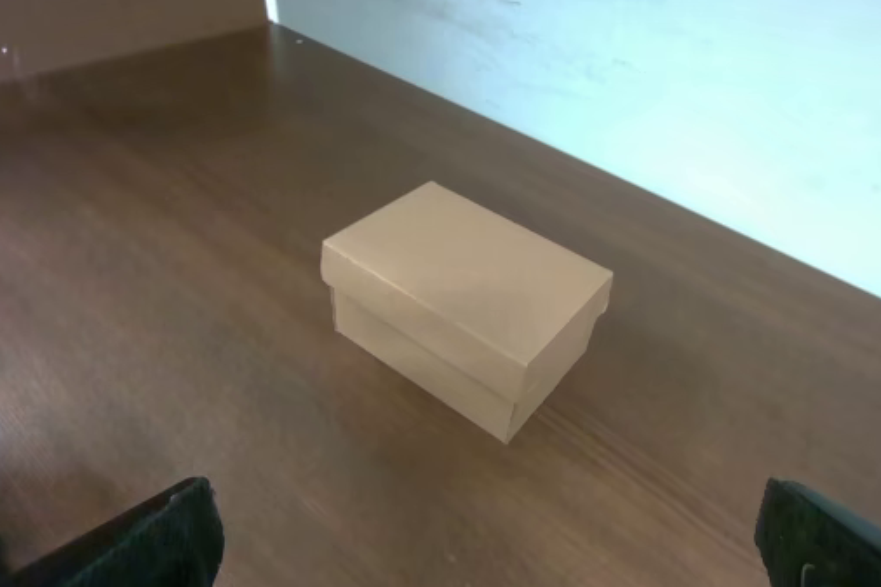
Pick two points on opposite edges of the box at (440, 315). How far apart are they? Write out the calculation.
Actual size ≈ 16.0 cm
Edge pixels: (402, 374), (504, 220)
Size in the image = sqrt((504 - 402)^2 + (374 - 220)^2) = 185 px
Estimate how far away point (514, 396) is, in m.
0.41
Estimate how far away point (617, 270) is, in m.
0.64
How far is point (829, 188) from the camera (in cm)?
64.7
